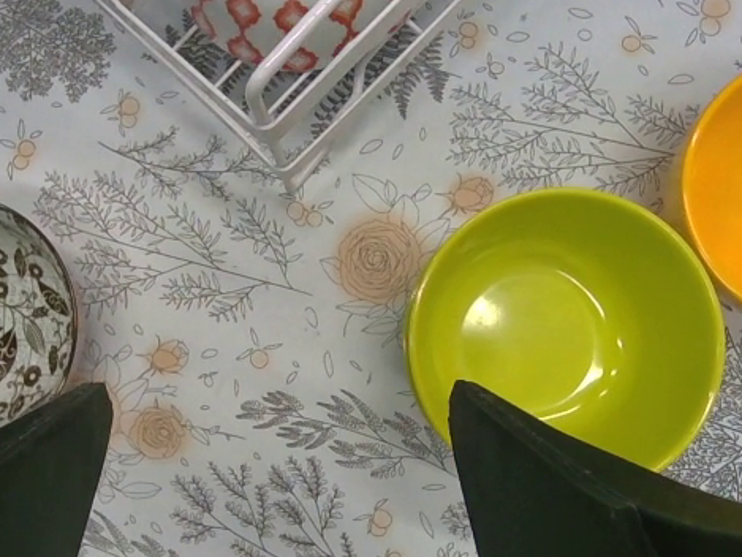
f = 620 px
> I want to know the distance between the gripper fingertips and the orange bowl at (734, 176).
around 9.9 inches
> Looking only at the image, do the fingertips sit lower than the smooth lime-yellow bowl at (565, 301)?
yes
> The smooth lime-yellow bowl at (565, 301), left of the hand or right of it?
right
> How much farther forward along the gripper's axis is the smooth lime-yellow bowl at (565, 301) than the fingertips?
around 3.8 inches
